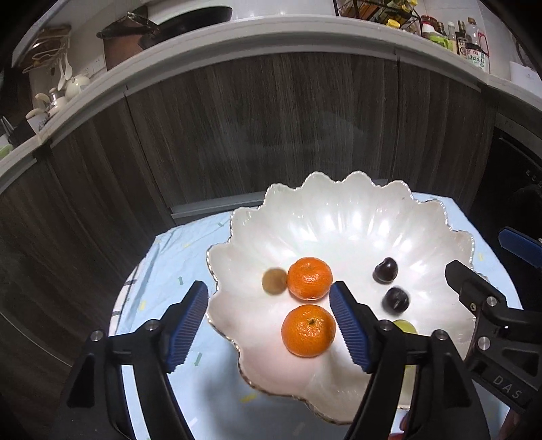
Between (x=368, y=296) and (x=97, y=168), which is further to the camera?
(x=97, y=168)

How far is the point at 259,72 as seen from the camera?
1.013 feet

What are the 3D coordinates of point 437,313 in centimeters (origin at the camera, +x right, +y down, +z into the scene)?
(17.8, 8.8, 15.3)

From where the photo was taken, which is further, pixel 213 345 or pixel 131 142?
pixel 131 142

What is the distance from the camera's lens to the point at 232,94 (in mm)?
335

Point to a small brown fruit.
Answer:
(274, 281)

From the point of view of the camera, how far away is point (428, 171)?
448 mm

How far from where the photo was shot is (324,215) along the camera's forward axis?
0.890 feet

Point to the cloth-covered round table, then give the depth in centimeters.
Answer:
(169, 264), 27.5 centimeters

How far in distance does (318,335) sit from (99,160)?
0.594 metres

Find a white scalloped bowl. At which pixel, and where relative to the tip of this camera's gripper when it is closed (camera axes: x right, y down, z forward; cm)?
(356, 223), offset (11.9, -4.4, 13.5)

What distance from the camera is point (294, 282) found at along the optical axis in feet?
0.638

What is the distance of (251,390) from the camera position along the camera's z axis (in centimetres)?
14.7

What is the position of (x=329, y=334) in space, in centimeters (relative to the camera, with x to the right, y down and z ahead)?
(5.0, 8.6, 15.1)

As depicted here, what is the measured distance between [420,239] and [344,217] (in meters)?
0.110

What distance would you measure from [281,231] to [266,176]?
23.8 centimetres

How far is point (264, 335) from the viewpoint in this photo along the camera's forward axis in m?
0.171

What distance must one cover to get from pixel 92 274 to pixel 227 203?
57.2cm

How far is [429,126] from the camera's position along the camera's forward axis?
36.2 cm

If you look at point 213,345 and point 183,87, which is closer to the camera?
point 213,345

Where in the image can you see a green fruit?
(404, 326)
